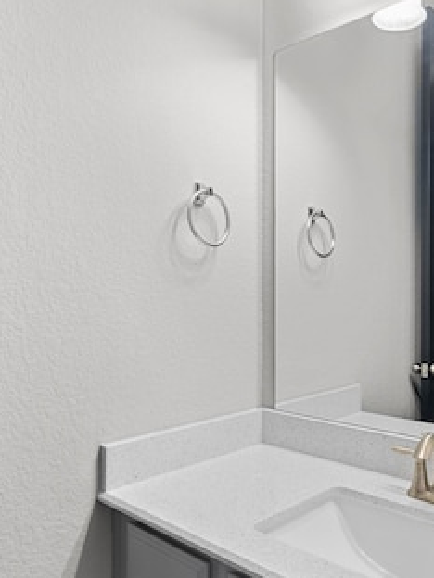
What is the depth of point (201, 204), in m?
1.408
